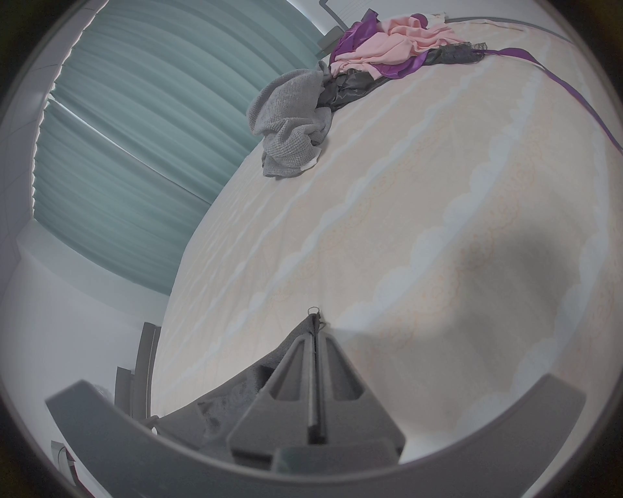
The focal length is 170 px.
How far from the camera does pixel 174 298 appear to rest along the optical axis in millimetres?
619

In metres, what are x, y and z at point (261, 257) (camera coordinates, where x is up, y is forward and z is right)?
(-0.009, 0.190, -0.057)

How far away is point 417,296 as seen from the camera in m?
0.07

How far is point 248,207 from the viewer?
1.047 feet

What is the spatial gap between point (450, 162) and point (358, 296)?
0.352ft

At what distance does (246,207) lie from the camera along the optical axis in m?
0.33

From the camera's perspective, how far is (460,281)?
6.1 cm

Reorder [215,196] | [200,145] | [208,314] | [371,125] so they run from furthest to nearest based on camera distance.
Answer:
[215,196]
[200,145]
[208,314]
[371,125]

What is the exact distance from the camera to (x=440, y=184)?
8.5 centimetres

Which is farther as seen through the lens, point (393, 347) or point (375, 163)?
point (375, 163)

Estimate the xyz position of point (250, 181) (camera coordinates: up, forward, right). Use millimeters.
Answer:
(190, 435, -170)

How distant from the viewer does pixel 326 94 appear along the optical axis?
0.25 metres

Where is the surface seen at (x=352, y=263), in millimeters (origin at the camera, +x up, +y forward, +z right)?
(-9, 106, 27)

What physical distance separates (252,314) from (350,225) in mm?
124

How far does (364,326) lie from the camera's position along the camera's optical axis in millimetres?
84

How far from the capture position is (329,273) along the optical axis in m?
0.12

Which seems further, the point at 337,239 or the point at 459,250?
the point at 337,239

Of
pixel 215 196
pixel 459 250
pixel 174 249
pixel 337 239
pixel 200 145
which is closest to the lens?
pixel 459 250

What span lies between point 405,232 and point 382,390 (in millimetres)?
84

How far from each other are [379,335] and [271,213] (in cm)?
19.6

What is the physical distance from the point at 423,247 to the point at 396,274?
21 mm

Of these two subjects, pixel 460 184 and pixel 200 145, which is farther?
pixel 200 145

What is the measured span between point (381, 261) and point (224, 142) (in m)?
1.51
